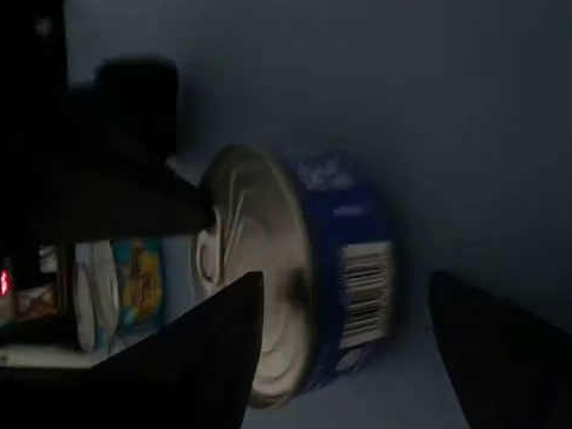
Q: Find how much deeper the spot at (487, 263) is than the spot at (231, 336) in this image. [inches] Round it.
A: Approx. 1 inch.
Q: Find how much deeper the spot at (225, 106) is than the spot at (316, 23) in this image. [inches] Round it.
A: Approx. 2 inches.
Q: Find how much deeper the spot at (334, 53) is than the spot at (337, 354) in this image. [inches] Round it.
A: Approx. 1 inch.
